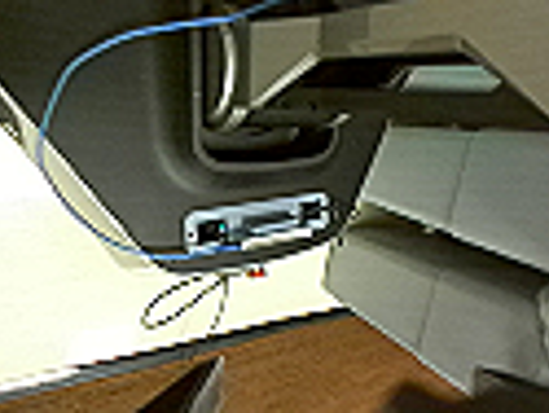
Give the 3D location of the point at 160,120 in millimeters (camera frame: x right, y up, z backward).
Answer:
(-123, 93, -431)

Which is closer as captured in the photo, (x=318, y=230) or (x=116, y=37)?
(x=116, y=37)

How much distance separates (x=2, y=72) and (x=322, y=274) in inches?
37.25

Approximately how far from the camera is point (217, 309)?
962 mm

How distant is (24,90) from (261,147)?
29.9 cm

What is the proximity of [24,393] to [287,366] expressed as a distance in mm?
655

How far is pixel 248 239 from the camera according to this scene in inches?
19.79

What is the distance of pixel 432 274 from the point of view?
0.89 metres

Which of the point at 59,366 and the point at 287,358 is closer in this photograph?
the point at 59,366

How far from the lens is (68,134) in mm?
393

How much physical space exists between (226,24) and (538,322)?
719 mm

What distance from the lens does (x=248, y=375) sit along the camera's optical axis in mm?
1070

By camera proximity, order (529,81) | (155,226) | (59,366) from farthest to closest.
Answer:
(59,366) > (155,226) > (529,81)

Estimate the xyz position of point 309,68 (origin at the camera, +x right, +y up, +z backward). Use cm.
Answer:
(3.2, 12.5, -35.9)

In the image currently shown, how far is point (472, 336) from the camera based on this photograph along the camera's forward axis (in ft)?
2.62

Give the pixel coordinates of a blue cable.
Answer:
[46, 129]

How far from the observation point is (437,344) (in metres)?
0.86

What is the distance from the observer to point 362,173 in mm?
648
